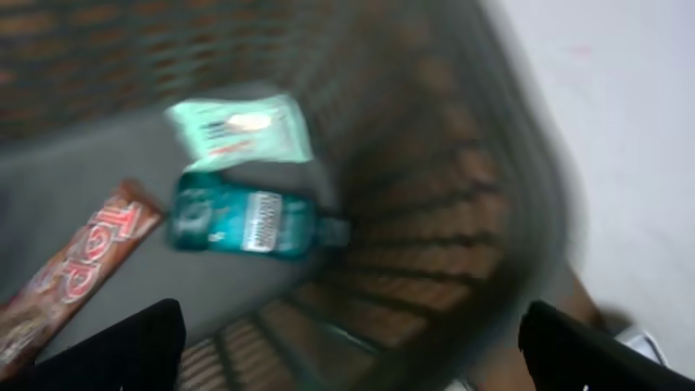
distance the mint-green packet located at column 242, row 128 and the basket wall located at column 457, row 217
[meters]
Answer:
0.234 m
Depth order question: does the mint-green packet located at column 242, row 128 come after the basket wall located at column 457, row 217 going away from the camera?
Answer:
Yes
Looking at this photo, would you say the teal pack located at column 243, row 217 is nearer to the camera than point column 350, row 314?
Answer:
No
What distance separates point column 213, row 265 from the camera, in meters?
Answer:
0.348 m
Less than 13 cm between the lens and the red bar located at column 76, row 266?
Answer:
No
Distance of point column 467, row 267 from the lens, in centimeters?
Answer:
23.6 cm
